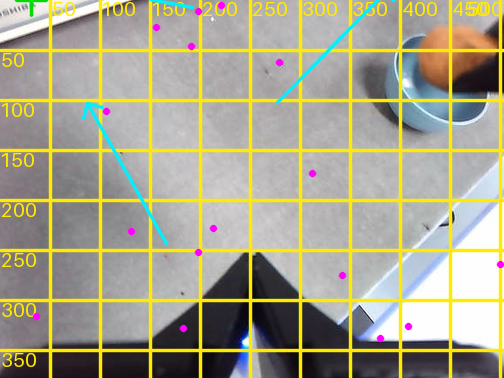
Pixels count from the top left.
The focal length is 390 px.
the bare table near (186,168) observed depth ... 39.3 cm
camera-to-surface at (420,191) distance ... 44.7 cm
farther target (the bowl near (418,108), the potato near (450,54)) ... the bowl
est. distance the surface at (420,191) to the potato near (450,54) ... 16.0 cm
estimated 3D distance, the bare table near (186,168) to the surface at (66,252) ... 13.1 cm
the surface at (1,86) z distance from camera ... 38.0 cm
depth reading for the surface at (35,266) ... 33.2 cm
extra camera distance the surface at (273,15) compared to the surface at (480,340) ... 9.5 cm
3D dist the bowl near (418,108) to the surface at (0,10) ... 41.7 cm
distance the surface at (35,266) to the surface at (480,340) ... 42.4 cm
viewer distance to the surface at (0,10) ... 34.3 cm
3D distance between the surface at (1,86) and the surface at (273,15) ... 31.4 cm
